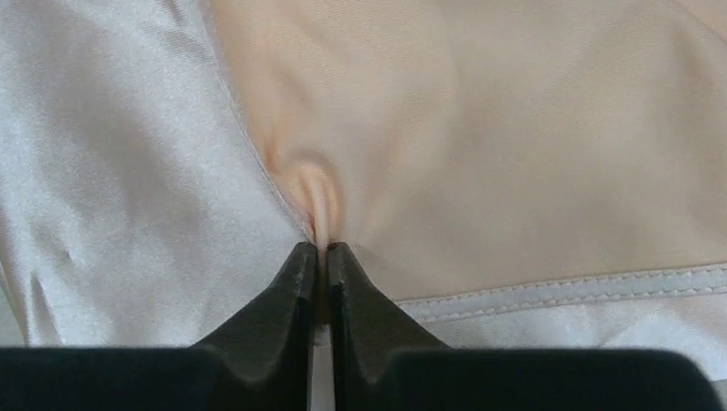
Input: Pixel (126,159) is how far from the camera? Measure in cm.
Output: Looks like 14 centimeters.
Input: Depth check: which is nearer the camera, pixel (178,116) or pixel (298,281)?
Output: Pixel (298,281).
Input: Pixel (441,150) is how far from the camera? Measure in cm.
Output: Maybe 15 centimeters.
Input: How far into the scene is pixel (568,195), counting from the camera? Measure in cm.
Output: The depth is 15 centimeters.
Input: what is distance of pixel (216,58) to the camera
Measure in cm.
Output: That's 14 centimeters.
